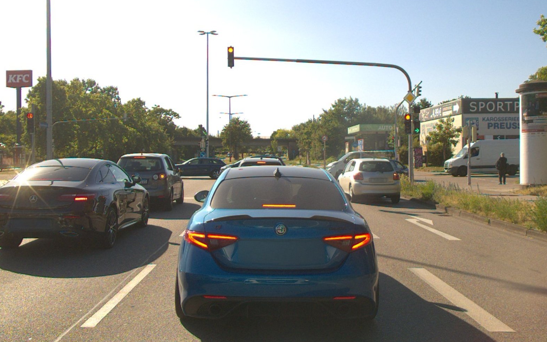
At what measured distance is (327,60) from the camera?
80.4 feet

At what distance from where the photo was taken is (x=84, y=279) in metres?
7.03

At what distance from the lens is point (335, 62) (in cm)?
2466

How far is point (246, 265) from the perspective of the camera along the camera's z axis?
15.0 ft

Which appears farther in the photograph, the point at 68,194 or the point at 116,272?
the point at 68,194

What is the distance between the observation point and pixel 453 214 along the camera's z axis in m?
16.0

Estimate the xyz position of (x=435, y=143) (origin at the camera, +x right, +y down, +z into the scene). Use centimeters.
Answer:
(1578, -260, 5515)

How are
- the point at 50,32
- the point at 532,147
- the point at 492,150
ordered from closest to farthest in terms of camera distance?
the point at 532,147 < the point at 50,32 < the point at 492,150

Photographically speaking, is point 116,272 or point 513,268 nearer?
point 116,272

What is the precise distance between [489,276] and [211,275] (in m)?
4.55

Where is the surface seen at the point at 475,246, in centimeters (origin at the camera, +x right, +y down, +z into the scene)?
(364, 130, 1019)

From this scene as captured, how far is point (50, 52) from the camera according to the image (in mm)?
25473

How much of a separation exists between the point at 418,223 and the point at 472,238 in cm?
273

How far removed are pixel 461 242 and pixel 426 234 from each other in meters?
1.16

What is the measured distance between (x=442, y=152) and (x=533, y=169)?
106ft

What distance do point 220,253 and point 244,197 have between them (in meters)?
0.68

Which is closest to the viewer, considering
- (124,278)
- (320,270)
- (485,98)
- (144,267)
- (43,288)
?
(320,270)

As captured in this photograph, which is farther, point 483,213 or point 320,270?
point 483,213

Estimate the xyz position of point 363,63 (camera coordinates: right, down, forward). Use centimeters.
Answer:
(394, -447, 2465)

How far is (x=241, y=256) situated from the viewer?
4.59 meters

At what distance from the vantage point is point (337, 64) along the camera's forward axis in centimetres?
2474

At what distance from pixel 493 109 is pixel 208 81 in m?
29.5

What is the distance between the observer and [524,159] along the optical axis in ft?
74.9
